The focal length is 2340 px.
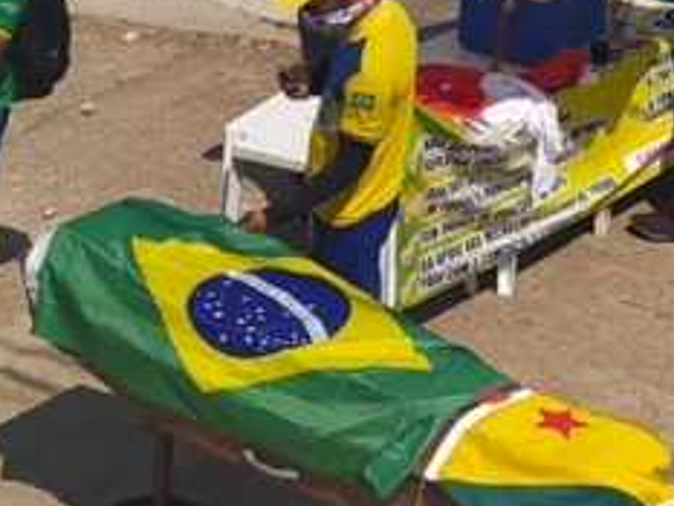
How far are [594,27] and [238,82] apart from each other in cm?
190

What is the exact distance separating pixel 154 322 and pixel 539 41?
3.14 metres

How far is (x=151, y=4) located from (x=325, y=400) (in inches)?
204

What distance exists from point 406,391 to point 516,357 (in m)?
2.28

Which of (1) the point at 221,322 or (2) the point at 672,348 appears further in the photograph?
(2) the point at 672,348

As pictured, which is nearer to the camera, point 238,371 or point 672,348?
point 238,371

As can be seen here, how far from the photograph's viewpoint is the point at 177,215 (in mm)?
6931

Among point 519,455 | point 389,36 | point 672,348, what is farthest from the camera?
point 672,348

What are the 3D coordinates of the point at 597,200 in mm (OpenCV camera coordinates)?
(1020, -204, 9165)

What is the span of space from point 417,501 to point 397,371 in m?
0.40

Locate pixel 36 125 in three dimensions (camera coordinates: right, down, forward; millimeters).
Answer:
(-1297, -549, 10092)

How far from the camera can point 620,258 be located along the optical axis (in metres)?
9.25

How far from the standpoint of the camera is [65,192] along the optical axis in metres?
9.48

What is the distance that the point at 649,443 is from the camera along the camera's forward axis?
6.07 metres

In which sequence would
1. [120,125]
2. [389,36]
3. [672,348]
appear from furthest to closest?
[120,125], [672,348], [389,36]

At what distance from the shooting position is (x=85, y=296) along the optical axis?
659cm

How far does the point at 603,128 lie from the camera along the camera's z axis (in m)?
9.12

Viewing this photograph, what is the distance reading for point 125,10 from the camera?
36.7 ft

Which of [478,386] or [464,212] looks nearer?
[478,386]

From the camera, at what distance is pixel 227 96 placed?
10399 mm

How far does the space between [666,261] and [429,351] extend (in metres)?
3.04

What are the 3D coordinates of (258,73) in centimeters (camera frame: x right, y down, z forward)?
(-36, -82, 1069)

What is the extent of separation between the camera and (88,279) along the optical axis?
662 cm
